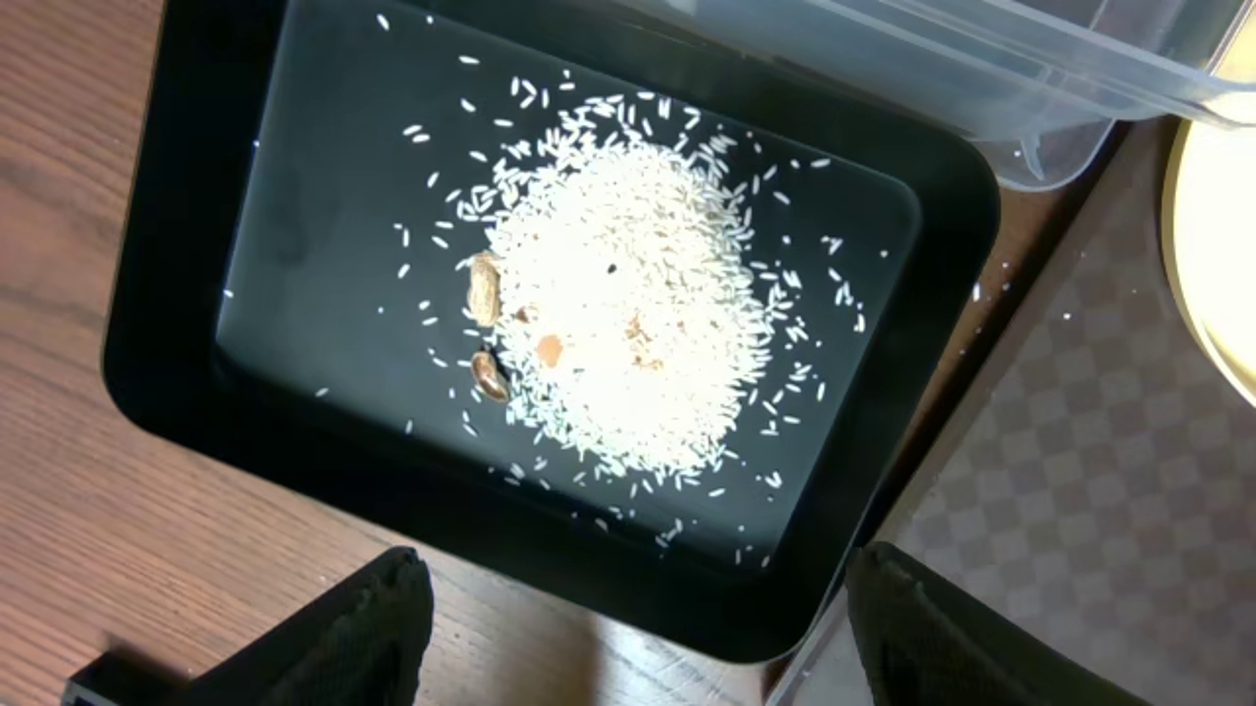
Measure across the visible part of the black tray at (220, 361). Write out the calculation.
Actual size ~ 27.7 cm
Edge pixels: (146, 132), (905, 423)
Apparent size = sqrt((905 - 146)**2 + (423 - 132)**2) = 813 px
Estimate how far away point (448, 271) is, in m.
0.249
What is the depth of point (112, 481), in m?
0.288
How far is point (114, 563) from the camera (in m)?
0.297
